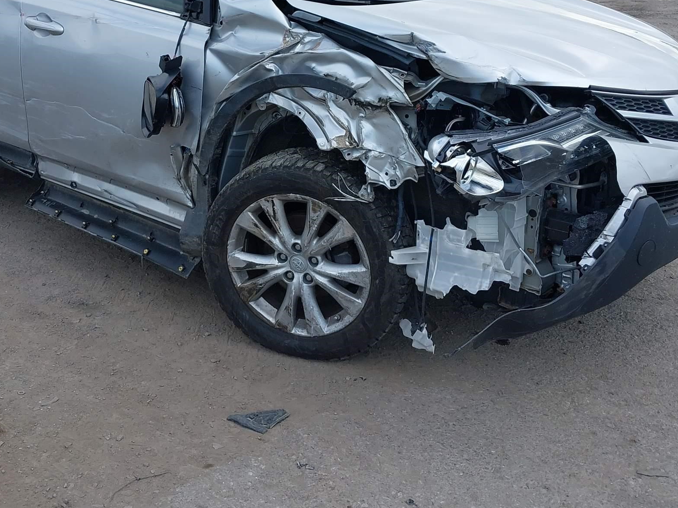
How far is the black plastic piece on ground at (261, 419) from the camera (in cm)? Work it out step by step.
Endpoints: (228, 420), (288, 413)
Actual span ~ 21.1 cm
Span in pixels = sqrt((288 - 228)**2 + (420 - 413)**2) = 60 px
Focal length ~ 900 px
Distance = focal length * actual span / span in pixels = 900 * 21.1 / 60 = 316.5 cm
